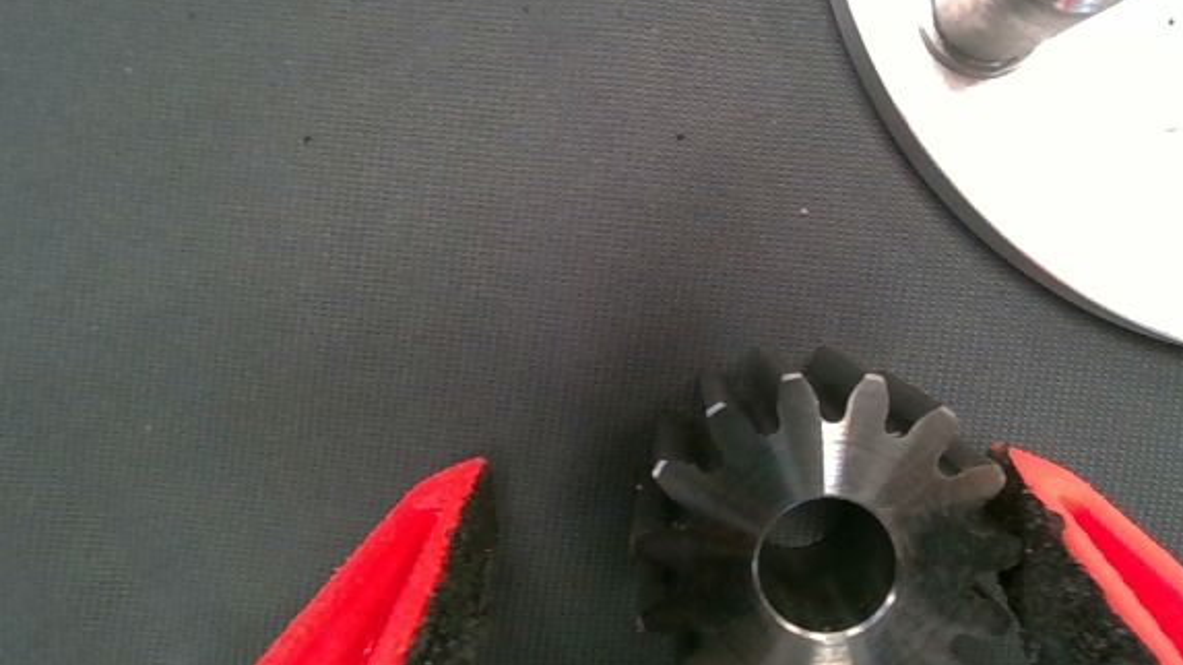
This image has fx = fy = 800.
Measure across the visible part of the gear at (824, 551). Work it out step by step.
True size ~ 3.8 cm
Edges: (647, 567), (1006, 535)
Size in the image = sqrt((1006 - 647)**2 + (567 - 535)**2) = 360 px
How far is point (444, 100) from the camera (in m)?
0.104
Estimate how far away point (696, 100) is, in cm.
10.4
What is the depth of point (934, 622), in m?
0.082
